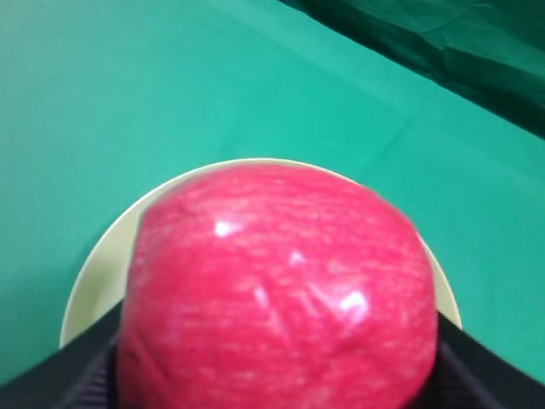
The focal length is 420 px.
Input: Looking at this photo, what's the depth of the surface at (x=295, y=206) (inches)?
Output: about 3.1 inches
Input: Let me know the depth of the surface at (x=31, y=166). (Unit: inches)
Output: about 10.4 inches
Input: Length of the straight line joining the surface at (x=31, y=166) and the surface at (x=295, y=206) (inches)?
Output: about 9.5 inches
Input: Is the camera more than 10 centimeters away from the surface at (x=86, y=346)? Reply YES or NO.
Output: NO
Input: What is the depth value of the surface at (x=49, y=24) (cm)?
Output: about 34.6 centimeters
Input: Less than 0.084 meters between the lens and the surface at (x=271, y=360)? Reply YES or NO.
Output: YES
